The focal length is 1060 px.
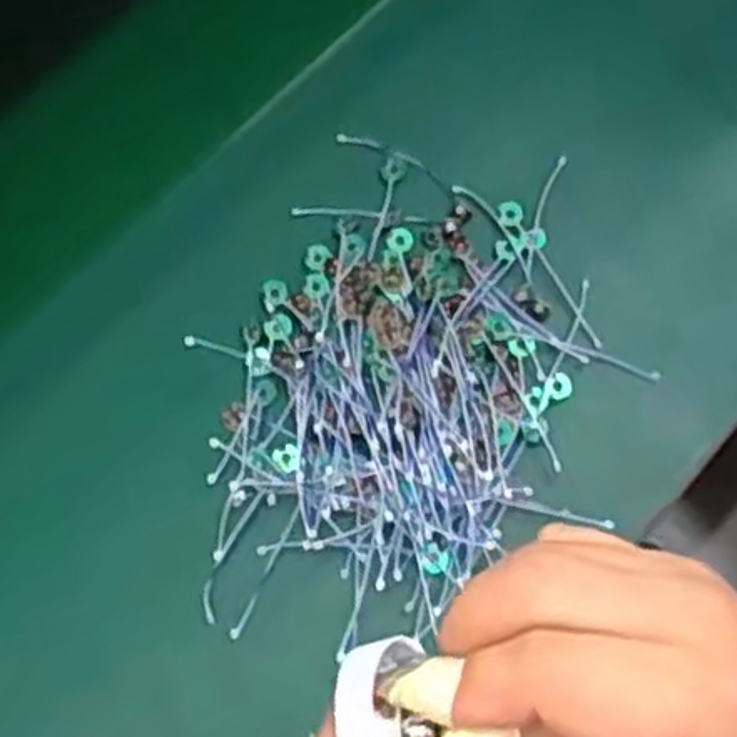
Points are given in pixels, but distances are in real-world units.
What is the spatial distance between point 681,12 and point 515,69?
0.137 meters

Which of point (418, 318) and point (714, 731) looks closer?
point (714, 731)

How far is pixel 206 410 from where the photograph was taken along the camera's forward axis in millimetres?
691

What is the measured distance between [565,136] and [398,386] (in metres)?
0.250

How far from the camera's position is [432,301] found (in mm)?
694

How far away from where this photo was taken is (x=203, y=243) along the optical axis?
2.416 feet

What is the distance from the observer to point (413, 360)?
2.199 feet

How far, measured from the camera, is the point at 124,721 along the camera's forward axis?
0.659 metres

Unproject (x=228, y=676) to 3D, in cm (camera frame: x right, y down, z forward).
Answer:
(-8.3, 18.1, 65.6)

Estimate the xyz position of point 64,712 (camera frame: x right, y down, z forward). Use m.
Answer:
(-0.180, 0.202, 0.661)

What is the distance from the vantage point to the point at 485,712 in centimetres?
26.5

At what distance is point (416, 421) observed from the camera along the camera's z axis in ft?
2.164

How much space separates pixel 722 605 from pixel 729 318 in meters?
0.483

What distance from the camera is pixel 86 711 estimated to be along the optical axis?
0.661 metres

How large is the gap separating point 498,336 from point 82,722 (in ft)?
1.128

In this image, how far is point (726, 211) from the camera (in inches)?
29.63

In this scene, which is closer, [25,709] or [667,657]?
[667,657]

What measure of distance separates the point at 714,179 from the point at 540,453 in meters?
0.256

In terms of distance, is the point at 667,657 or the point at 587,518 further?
the point at 587,518

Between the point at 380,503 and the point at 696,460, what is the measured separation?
206 mm

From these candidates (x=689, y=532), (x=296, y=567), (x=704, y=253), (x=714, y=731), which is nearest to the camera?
(x=714, y=731)

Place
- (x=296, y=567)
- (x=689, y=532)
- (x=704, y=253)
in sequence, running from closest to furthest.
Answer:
(x=296, y=567), (x=704, y=253), (x=689, y=532)

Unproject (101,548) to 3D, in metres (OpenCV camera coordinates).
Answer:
(-0.166, 0.111, 0.681)
